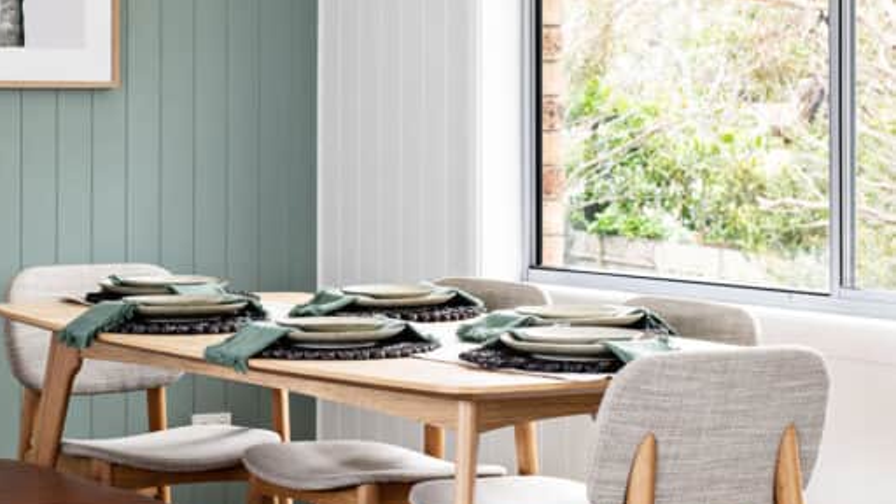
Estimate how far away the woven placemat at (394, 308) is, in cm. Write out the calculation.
Edge pixels: (308, 306), (480, 306)
True span ~ 34.9 cm
Apparent span = 480 - 308 = 172 px
Focal length ~ 2060 px
Distance = focal length * true span / apparent span = 2060 * 34.9 / 172 = 418.0 cm
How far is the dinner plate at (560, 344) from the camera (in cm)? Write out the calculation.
Edge pixels: (500, 342), (606, 342)
True span ~ 18.4 cm
Apparent span = 606 - 500 = 106 px
Distance = focal length * true span / apparent span = 2060 * 18.4 / 106 = 357.6 cm
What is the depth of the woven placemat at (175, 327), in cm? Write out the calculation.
Edge pixels: (119, 327), (240, 324)
True span ~ 23.7 cm
Apparent span = sqrt((240 - 119)**2 + (327 - 324)**2) = 121 px
Distance = focal length * true span / apparent span = 2060 * 23.7 / 121 = 403.5 cm
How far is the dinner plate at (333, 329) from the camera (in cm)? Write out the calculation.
Edge pixels: (285, 331), (403, 327)
True span ~ 21.4 cm
Apparent span = sqrt((403 - 285)**2 + (331 - 327)**2) = 118 px
Distance = focal length * true span / apparent span = 2060 * 21.4 / 118 = 373.6 cm
